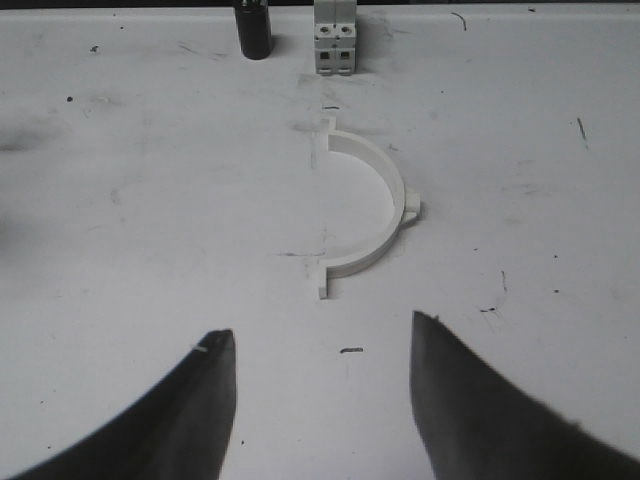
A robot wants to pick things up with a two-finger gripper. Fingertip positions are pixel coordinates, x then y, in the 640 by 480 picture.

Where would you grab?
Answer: [[376, 213], [432, 215]]

